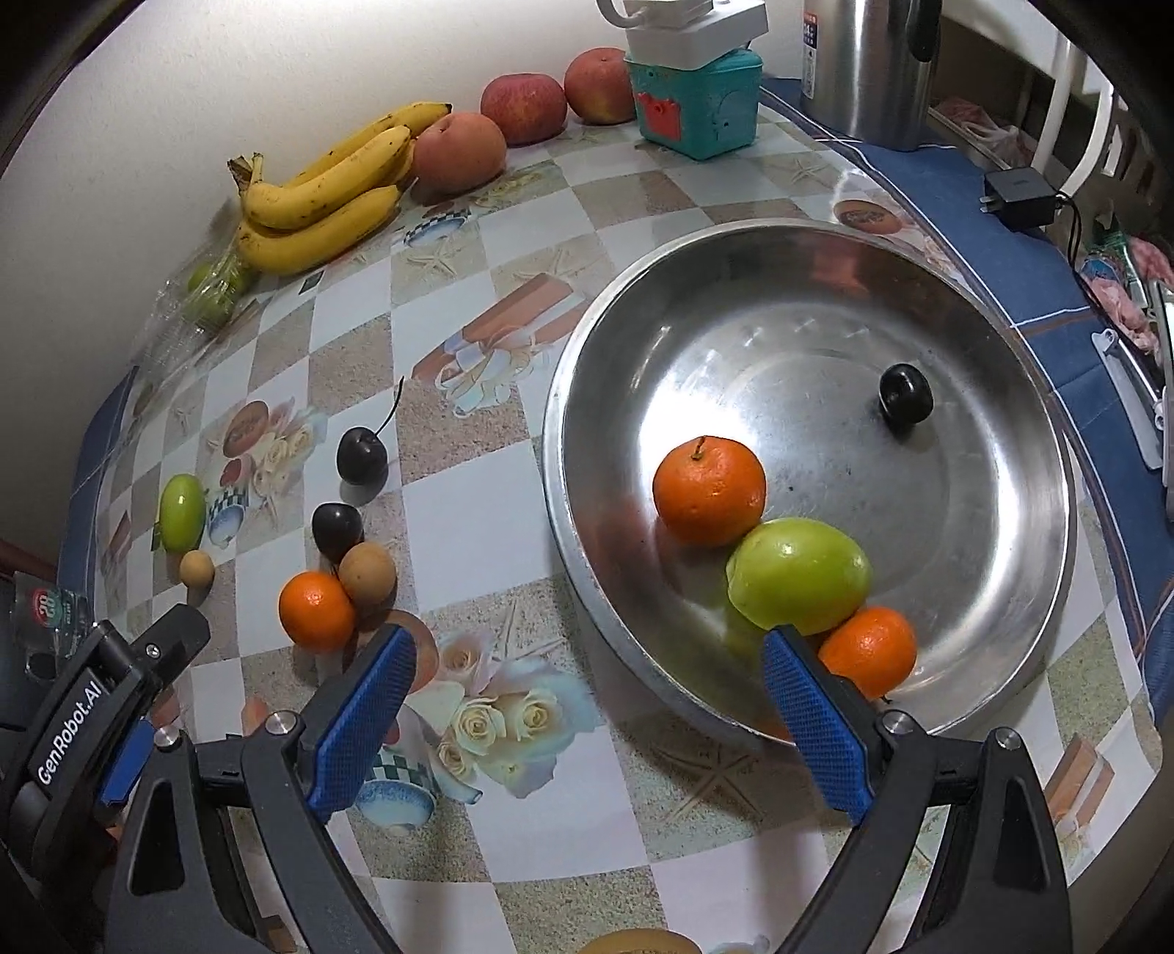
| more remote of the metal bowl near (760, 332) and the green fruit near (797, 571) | metal bowl |
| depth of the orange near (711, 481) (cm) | 13.8 |
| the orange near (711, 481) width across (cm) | 3.8 |
